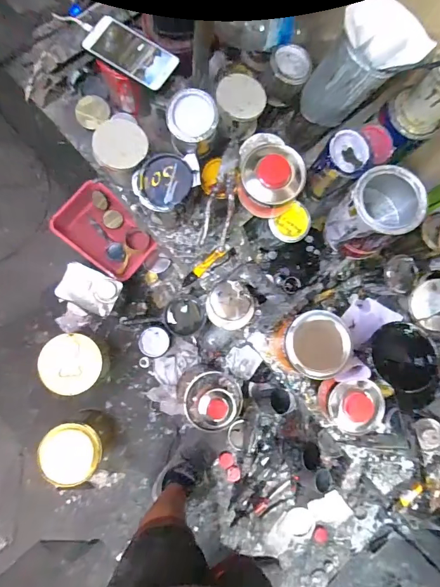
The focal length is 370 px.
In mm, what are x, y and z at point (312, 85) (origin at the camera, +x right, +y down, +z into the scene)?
(156, -350, 618)

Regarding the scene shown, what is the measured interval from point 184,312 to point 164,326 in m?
0.081

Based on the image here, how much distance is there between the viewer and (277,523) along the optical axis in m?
1.229

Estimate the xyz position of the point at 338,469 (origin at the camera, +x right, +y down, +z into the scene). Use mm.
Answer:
(385, 573, 1194)

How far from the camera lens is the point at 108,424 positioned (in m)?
1.199

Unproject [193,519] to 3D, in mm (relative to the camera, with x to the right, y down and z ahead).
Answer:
(-88, 738, 1198)

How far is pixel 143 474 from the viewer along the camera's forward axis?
1.207 meters

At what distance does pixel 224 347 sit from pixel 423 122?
852mm

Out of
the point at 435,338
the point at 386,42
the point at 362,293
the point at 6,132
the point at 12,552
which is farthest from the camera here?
the point at 6,132

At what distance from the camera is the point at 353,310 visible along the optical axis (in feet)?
2.439

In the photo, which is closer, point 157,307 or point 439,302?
point 439,302

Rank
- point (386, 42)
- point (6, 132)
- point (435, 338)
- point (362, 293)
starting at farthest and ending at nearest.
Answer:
point (6, 132) > point (362, 293) > point (435, 338) > point (386, 42)

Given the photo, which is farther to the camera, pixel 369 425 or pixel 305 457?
pixel 305 457

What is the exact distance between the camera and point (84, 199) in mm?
1202

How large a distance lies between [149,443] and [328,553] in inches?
28.17

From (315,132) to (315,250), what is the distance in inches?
8.94

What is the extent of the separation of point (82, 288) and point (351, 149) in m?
0.765

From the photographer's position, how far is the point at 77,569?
1.116 m

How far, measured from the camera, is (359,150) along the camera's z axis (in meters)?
0.560

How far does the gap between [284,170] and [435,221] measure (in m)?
0.317

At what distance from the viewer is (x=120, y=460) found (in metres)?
1.198

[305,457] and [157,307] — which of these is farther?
[157,307]

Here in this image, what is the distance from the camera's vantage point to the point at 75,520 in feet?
3.743
